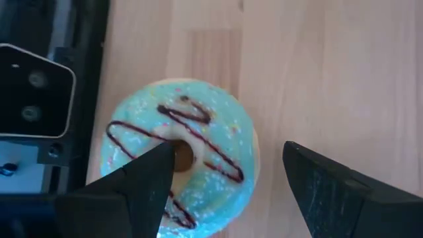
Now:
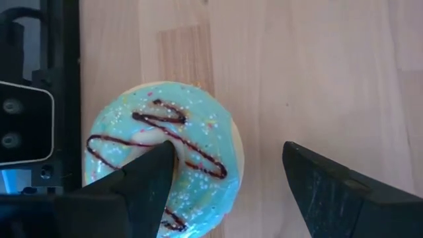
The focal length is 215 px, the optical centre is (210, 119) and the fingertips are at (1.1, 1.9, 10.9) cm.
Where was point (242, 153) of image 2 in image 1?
[258, 161]
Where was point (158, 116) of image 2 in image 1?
[184, 113]
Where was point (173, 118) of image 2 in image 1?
[198, 116]
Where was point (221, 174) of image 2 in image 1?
[238, 178]
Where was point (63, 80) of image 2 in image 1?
[85, 62]
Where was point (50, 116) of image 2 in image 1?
[69, 95]
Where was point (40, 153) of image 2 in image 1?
[54, 131]
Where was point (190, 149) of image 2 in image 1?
[210, 150]
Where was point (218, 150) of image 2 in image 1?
[238, 154]
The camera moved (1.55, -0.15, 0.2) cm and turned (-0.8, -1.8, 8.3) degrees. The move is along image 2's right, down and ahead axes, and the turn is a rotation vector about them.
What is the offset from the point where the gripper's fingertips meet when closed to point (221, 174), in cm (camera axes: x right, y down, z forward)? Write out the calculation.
Same point in image 1: (238, 178)
Lens distortion: small
With the camera's turn undone = (238, 178) rotated by (0.8, 1.8, -8.3) degrees = (253, 170)
Shift in x = 253 - 221 = 32 px
Pixels from centre = 253 - 210 = 43 px
Depth = (focal length * move right - pixels from centre * move ahead) / shift = (215 * 1.55 - 43 * 0.2) / 32 = (333.25 - 8.6) / 32 = 324.65 / 32 = 10.1 cm
Right of the camera = (x - centre x) * depth / focal length = (221 - 210) * 10.1 / 215 = 0.5 cm
Down from the camera = (y - centre y) * depth / focal length = (174 - 119) * 10.1 / 215 = 2.6 cm
Offset = (right, down, depth) - fingertips = (0.5, 2.6, 10.1) - (1.1, 1.9, 10.9) = (-0.6, 0.7, -0.8) cm
Between the fingers? yes
